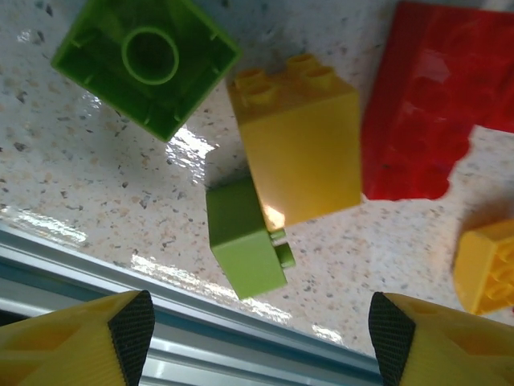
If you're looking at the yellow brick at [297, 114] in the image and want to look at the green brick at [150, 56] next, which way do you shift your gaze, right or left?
left
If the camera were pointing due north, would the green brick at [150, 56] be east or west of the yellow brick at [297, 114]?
west
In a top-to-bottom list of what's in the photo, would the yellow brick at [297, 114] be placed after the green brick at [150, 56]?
yes
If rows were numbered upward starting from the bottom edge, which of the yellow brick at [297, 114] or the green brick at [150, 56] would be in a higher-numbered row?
the green brick
